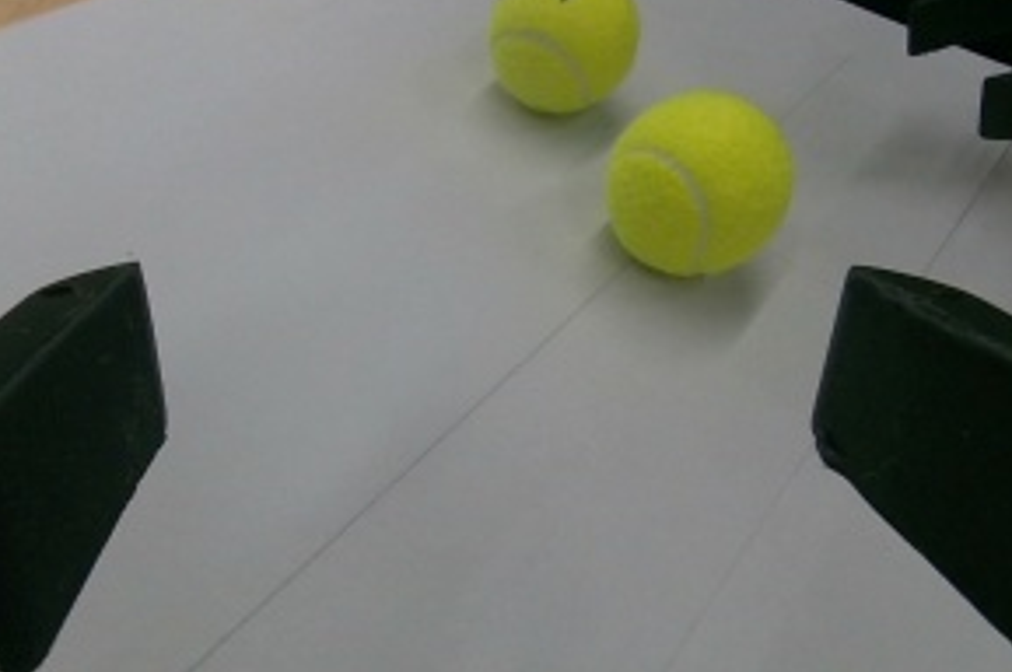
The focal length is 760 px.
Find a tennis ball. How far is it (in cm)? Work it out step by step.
Location: (569, 8)
Opposite edges: (491, 35), (639, 35)
Size in pixels = 639 - 491 = 148 px
Actual size ≈ 6.3 cm
Depth = focal length * actual size / size in pixels = 760 * 6.3 / 148 = 32.4 cm
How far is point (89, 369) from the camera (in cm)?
8.1
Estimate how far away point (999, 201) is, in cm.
35.4
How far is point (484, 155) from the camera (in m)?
0.333
